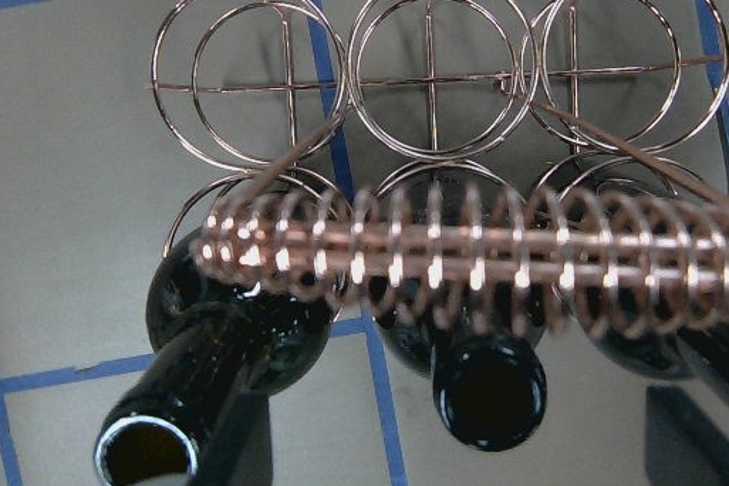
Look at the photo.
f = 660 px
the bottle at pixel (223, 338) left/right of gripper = left
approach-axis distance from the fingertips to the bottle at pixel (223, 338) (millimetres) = 38
